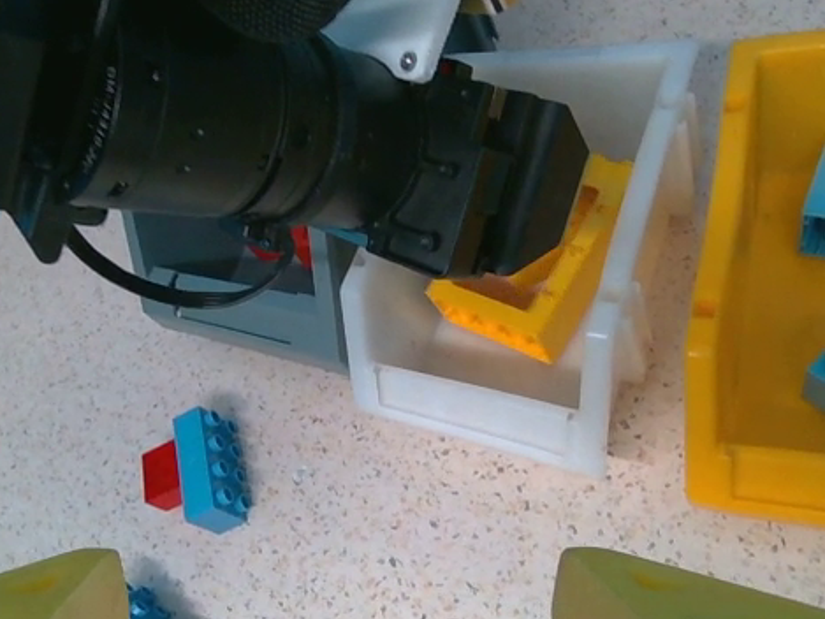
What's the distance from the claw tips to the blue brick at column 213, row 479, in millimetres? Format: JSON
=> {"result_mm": 282}
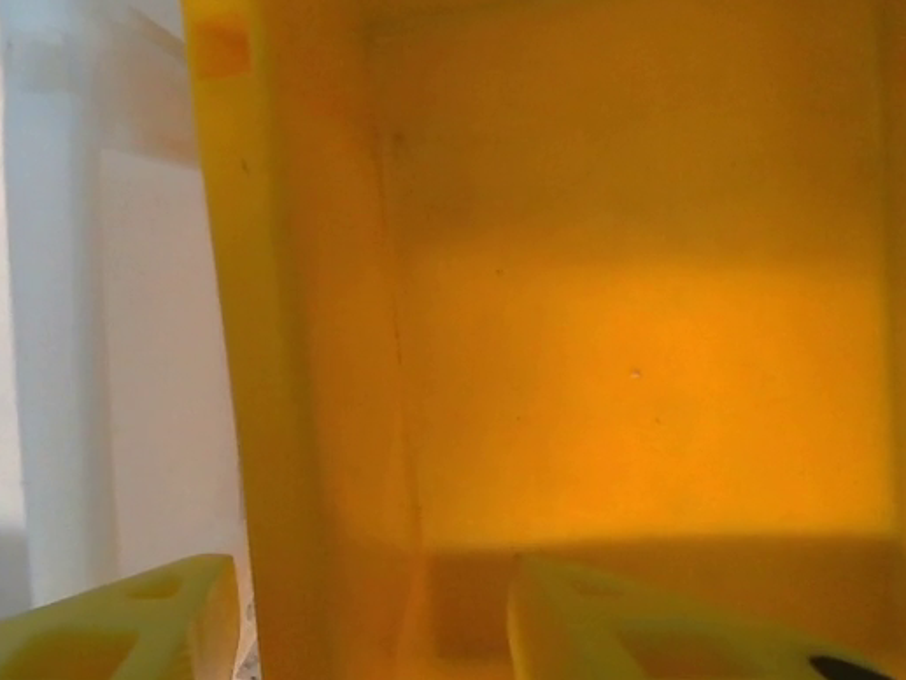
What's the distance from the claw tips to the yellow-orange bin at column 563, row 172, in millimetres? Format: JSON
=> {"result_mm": 93}
